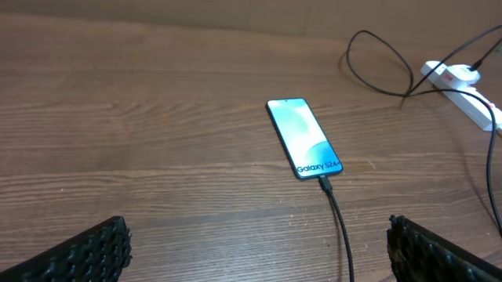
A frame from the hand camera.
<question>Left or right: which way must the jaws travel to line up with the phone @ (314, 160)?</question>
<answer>My answer: right.</answer>
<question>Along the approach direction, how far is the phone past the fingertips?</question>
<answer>Still 253 millimeters.</answer>
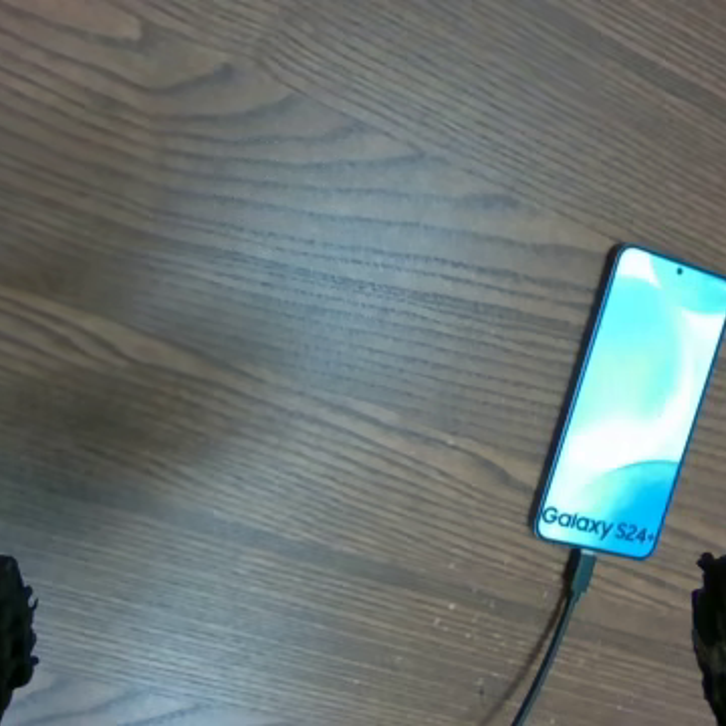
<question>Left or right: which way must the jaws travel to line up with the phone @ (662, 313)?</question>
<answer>My answer: right.</answer>
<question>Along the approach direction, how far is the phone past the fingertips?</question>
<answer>Still 243 millimeters.</answer>
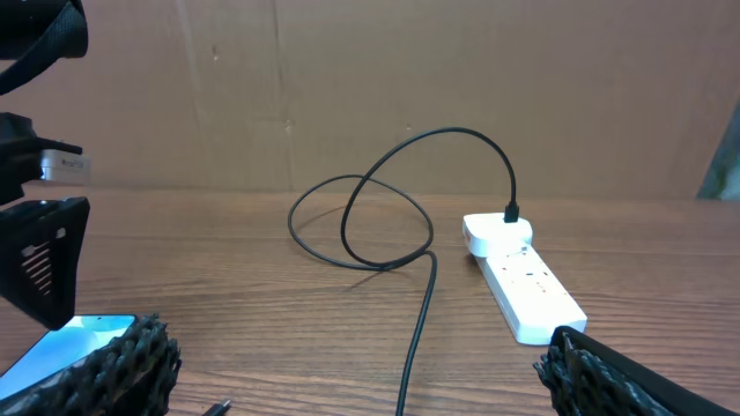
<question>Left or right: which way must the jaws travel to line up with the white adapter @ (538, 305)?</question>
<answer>My answer: right.</answer>
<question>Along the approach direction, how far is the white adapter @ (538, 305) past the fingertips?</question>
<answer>Still 200 millimeters.</answer>
